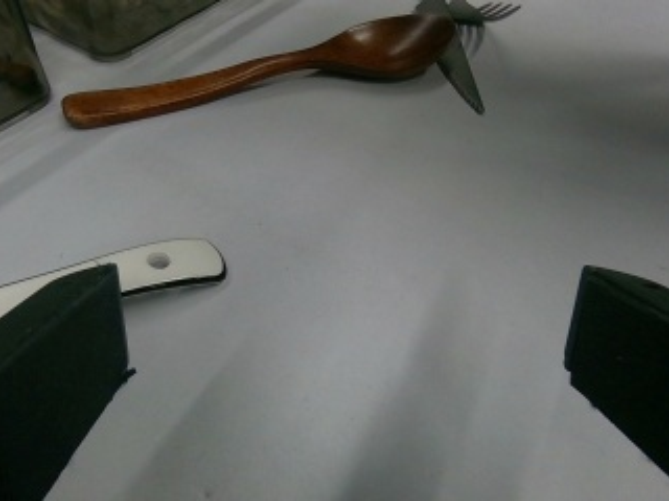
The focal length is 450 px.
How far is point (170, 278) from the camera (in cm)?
12.8
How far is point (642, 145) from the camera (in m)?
0.21
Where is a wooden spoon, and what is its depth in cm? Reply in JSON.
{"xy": [389, 46], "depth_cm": 20.9}
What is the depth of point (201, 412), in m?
0.12
